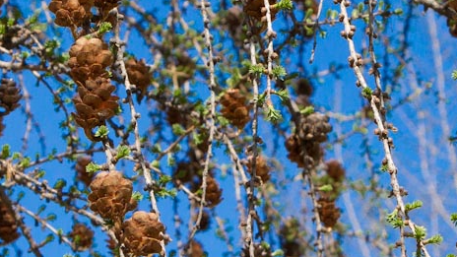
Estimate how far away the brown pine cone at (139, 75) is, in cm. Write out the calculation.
Opposite edges: (139, 58), (140, 93)
Real span ≈ 2.1 cm
Span in pixels = √((140 − 139)² + (93 − 58)²) = 35 px
Focal length ≈ 2090 px
Distance from the camera = focal length × real span ÷ span in pixels = 2090 × 2.1 ÷ 35 = 125.4 cm
